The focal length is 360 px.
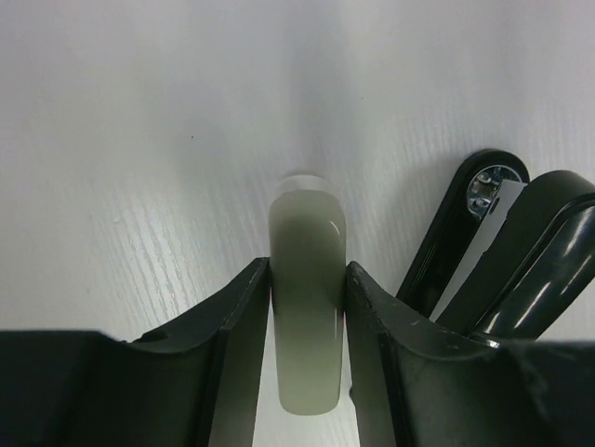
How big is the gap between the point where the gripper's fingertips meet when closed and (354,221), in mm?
43

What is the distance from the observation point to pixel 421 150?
17.2 cm

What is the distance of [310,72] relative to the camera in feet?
0.53

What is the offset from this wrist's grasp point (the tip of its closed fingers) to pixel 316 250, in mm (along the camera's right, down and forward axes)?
(4, -10, -23)

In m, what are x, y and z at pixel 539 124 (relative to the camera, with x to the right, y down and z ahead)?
(0.114, -0.048, 0.172)

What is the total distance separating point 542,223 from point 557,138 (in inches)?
3.10

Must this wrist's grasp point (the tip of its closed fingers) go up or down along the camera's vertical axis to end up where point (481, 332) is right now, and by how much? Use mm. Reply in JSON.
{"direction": "down", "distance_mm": 21}

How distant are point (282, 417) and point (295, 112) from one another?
0.16m

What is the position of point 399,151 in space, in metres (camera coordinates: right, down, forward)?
(0.046, -0.034, 0.172)

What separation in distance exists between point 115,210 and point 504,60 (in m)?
0.19

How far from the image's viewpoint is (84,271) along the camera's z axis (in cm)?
17.7

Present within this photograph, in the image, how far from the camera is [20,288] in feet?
0.58

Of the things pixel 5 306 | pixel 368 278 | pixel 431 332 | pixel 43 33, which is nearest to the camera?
pixel 431 332

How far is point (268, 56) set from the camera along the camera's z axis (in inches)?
6.26

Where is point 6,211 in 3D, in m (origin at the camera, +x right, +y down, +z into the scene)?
(-0.139, -0.006, 0.168)

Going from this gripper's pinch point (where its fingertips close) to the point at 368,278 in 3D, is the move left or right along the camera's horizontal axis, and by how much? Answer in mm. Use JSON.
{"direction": "right", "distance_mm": 21}

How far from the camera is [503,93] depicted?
0.552ft

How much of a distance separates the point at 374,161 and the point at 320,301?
0.07 metres

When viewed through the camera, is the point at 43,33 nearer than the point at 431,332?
No

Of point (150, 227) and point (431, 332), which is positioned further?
point (150, 227)

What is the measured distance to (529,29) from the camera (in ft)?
0.53

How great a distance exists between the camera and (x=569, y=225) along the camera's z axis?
0.12 metres

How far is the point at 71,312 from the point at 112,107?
10.4 centimetres

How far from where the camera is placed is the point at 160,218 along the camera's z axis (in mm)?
173

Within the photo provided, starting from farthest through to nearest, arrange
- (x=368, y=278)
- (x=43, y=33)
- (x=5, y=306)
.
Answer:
(x=5, y=306), (x=43, y=33), (x=368, y=278)

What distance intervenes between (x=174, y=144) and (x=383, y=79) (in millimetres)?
100

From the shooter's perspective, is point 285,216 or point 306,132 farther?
point 306,132
